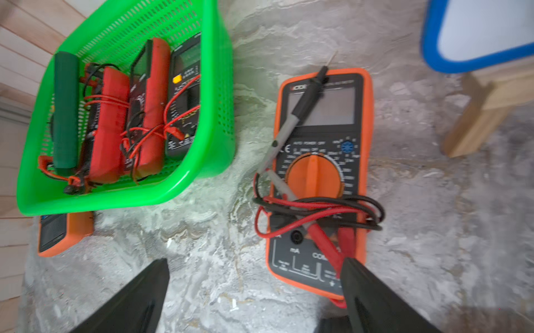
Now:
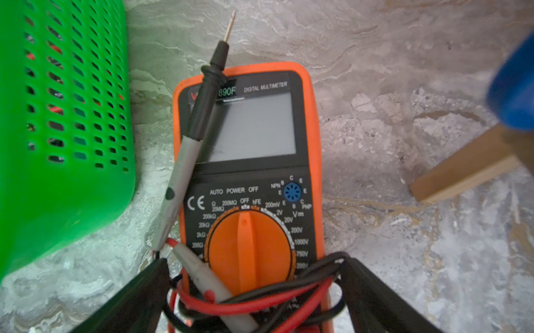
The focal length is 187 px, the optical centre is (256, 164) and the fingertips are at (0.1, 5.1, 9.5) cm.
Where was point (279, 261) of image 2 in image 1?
[332, 186]
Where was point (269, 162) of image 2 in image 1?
[334, 128]
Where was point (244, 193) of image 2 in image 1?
[315, 144]
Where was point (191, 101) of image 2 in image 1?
[290, 92]
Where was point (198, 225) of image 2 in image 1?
[284, 161]
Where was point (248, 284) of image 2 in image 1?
[310, 195]
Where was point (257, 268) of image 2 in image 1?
[317, 187]
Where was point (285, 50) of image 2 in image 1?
[338, 59]
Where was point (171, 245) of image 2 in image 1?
[267, 171]
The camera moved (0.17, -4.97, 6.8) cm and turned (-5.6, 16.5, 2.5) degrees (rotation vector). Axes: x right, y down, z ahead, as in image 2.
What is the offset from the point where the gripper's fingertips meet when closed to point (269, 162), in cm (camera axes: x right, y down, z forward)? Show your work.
Same point in image 1: (334, 128)
Lens distortion: small, but non-square pixels can throw off triangulation
Depth by eye ≈ 9.2 cm
Right of the camera = (x − centre x) × depth ÷ focal length = (269 − 256) × 9.2 ÷ 187 = 0.6 cm
Down from the camera = (y − centre y) × depth ÷ focal length = (162 − 164) × 9.2 ÷ 187 = -0.1 cm
From the fingertips = (right, down, depth) − fingertips = (0.6, -0.1, 9.2) − (0.1, 5.1, 9.5) = (0.5, -5.2, -0.3) cm
If I closed now, would that point be between the fingertips? no
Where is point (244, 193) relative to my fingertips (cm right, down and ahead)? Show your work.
Same point in image 1: (315, 144)
Lens distortion: small
Without the rotation = (315, 144) rotated by (5.6, -16.5, -2.5) degrees = (258, 125)
Parallax in y = 125 − 193 = -68 px
Pixels from centre = 125 − 164 = -39 px
Depth = (focal length × move down − pixels from centre × move ahead) ÷ parallax = (187 × (-4.97) − (-39) × 6.8) ÷ (-68) = (-929.39 − (-265.2)) ÷ (-68) = -664.19 ÷ (-68) = 9.8 cm
Right of the camera = (x − centre x) × depth ÷ focal length = (244 − 256) × 9.8 ÷ 187 = -0.6 cm
Down from the camera = (y − centre y) × depth ÷ focal length = (193 − 164) × 9.8 ÷ 187 = 1.5 cm
From the fingertips = (right, down, depth) − fingertips = (-0.6, 1.5, 9.8) − (0.1, 5.1, 9.5) = (-0.7, -3.6, 0.3) cm
If I closed now, would that point be between the fingertips? no
